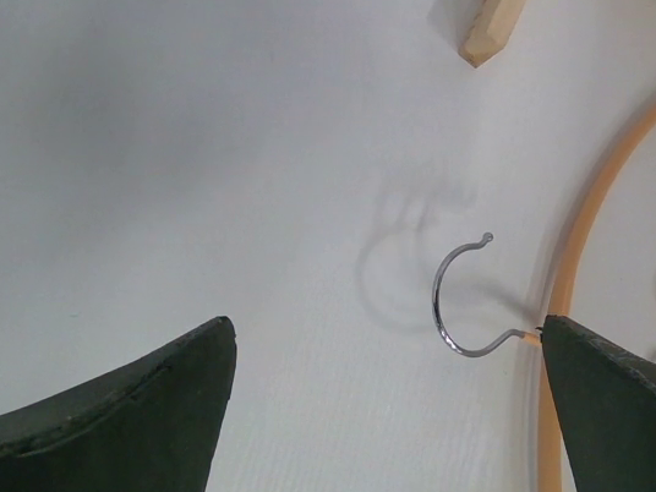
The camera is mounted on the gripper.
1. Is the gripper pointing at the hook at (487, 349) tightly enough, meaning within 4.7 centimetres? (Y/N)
N
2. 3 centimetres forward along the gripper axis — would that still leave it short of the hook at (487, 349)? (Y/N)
Y
